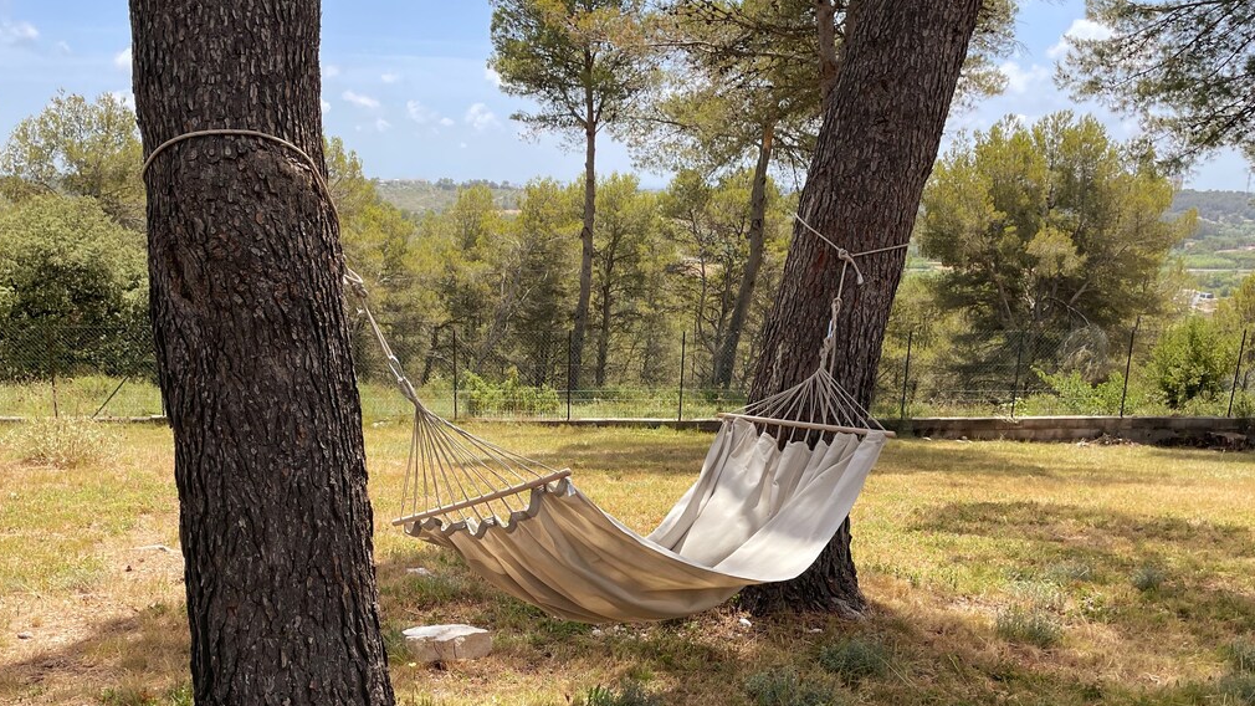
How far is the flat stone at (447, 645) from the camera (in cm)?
295.9
